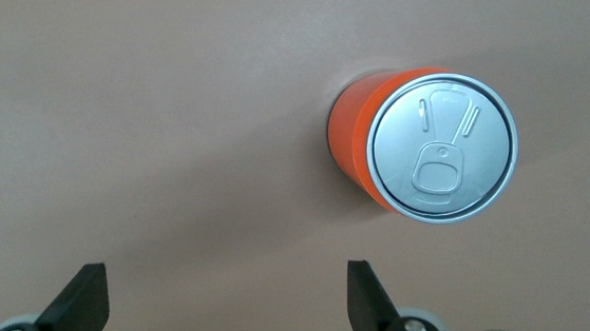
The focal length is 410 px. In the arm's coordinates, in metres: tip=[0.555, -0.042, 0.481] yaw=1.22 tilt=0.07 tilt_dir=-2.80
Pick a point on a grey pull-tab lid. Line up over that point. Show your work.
Grey pull-tab lid: at (443, 134)
Spot straight below the gripper: (258, 138)
Error right in the image ~ 0.203 m
Error up in the image ~ 0.023 m
Image right, in the arm's axes = (cos(yaw), sin(yaw)) = (cos(1.22), sin(1.22)) = (0.344, 0.939)
Image up, in the arm's axes = (-sin(yaw), cos(yaw)) = (-0.939, 0.344)
Move = error right * image right + error up * image up = 0.203 * (0.344, 0.939) + 0.023 * (-0.939, 0.344) = (0.048, 0.199) m
Goal = tip + move = (0.555, -0.042) + (0.048, 0.199) = (0.603, 0.157) m
Distance to move = sqrt(0.048**2 + 0.199**2) = 0.205 m
Already lined up (within 0.02 m)? 0.205 >= 0.02, so no
